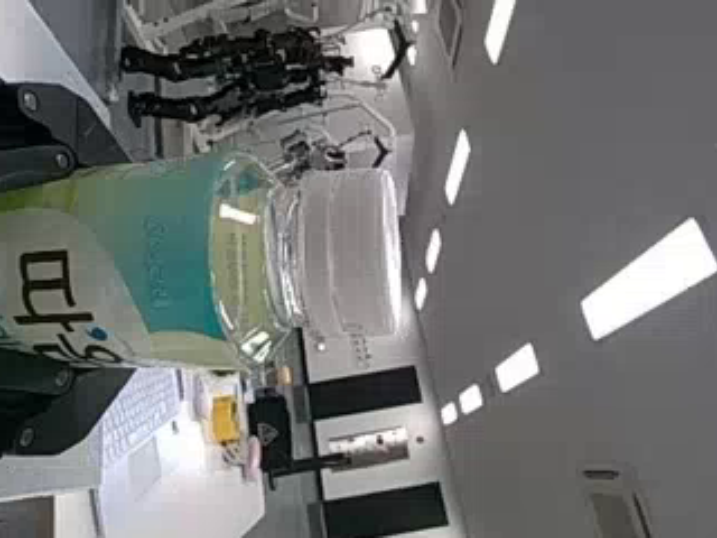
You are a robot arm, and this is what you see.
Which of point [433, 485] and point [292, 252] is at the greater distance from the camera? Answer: Point [433, 485].
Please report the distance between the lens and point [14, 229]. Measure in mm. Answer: 128 mm.
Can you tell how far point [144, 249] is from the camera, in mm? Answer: 122 mm.
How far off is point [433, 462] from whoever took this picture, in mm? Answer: 7468 mm.
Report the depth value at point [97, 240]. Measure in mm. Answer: 123 mm.
